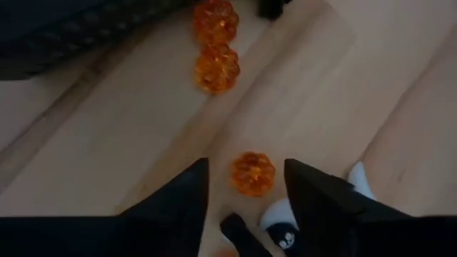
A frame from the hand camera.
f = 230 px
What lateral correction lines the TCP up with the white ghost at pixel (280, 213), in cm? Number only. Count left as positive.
-1.7
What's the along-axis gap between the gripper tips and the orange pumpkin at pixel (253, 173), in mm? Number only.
6
